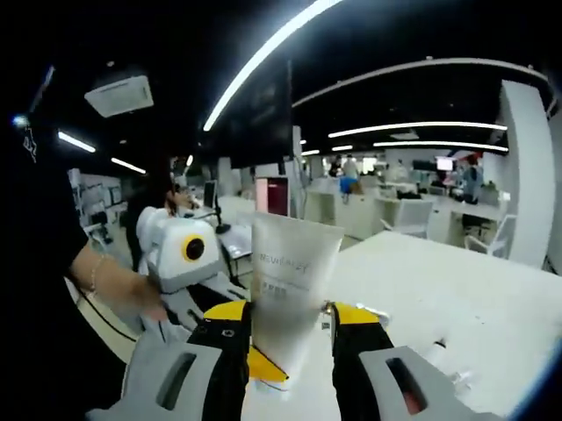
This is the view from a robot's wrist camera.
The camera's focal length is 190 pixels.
Question: What's the z-distance of the spot at column 255, row 67 from the camera, in inches? Answer in a sentence.
Answer: The scene depth at the spot at column 255, row 67 is 66 inches.

Question: Tell me the distance from the camera to the spot at column 279, row 246. (Unit: inches) Answer in a sentence.
Answer: The spot at column 279, row 246 is at a depth of 4 inches.

Question: What's the straight distance from the spot at column 325, row 67 over to the spot at column 412, row 355, in inches? Answer in a sentence.
Answer: The real-world distance between the spot at column 325, row 67 and the spot at column 412, row 355 is approximately 128 inches.

